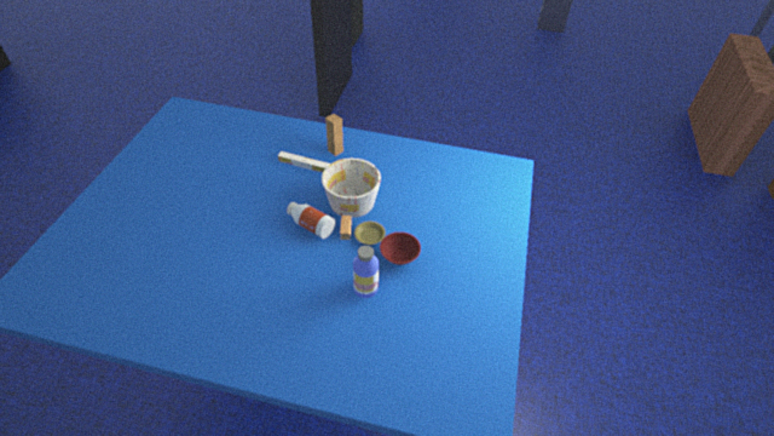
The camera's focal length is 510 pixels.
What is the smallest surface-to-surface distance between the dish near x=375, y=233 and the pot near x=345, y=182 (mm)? 28 millimeters
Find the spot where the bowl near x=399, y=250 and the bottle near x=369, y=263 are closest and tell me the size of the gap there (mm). 39 millimeters
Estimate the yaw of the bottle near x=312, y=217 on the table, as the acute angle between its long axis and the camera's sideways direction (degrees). 34°
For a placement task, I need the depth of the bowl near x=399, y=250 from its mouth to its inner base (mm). 33 millimeters
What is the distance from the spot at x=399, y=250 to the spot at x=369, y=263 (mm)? 164 millimeters
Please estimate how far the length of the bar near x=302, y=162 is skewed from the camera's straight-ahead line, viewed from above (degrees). 73°
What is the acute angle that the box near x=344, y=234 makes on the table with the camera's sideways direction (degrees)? 90°
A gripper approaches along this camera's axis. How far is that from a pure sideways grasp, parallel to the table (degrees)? 47°
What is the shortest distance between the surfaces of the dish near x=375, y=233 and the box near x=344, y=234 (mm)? 10 millimeters
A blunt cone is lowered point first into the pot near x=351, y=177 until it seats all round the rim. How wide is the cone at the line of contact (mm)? 127 millimeters
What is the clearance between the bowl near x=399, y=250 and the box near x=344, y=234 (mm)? 80 millimeters
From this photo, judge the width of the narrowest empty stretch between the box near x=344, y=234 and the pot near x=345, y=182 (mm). 10 millimeters
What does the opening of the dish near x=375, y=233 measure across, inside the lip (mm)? 63 millimeters
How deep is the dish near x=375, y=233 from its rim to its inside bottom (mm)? 10 millimeters
